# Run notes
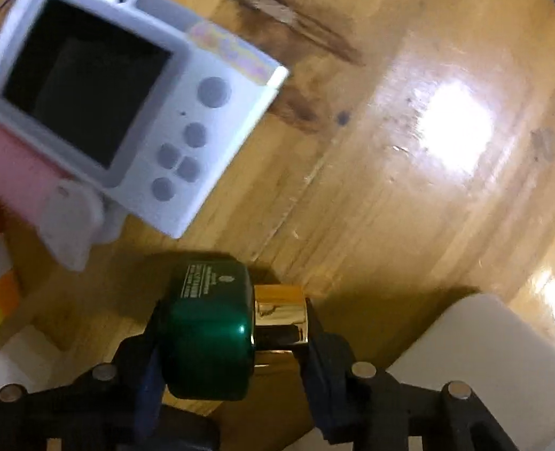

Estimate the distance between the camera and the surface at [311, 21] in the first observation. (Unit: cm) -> 9.2 cm
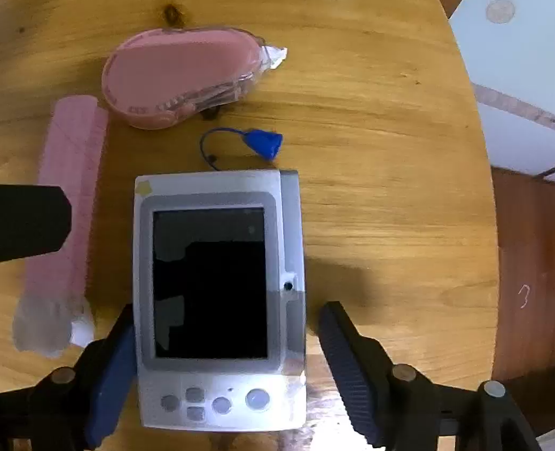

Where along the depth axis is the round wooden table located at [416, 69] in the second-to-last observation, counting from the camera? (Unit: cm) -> 9.9 cm
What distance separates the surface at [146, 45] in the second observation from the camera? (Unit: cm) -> 12.3 cm
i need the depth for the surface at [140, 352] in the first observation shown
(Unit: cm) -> 8.2 cm
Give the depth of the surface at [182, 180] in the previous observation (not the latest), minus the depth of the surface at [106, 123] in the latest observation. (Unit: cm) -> -3.1 cm
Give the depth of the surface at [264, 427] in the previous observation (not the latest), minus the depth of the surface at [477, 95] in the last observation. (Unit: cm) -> -39.0 cm
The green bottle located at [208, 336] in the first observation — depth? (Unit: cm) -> 8.6 cm
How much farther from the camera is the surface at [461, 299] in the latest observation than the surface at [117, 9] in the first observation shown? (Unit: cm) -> 6.8 cm
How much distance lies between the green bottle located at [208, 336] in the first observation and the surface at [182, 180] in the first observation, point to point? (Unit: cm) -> 4.3 cm
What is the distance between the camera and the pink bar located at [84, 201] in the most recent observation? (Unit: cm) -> 10.4 cm
